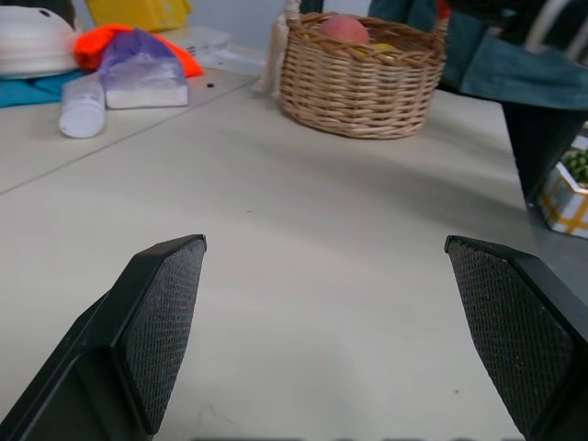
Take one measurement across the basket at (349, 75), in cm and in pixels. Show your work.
True size ≈ 18.3 cm
Edges: (282, 72), (440, 80)
Apparent size = √((440 − 282)² + (80 − 72)²) = 158 px
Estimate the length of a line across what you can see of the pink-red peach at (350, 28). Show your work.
True size ≈ 5.6 cm
Edges: (323, 23), (367, 32)
Apparent size = √((367 − 323)² + (32 − 23)²) = 45 px
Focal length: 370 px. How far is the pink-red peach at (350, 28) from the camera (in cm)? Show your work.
Depth = focal length × true size / apparent size = 370 × 5.6 / 45 = 46.0 cm
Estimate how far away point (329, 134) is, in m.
0.413
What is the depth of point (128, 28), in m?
0.441
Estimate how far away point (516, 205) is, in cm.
33.7
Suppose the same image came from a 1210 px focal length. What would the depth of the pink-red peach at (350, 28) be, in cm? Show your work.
Depth = focal length × true size / apparent size = 1210 × 5.6 / 45 = 150.6 cm
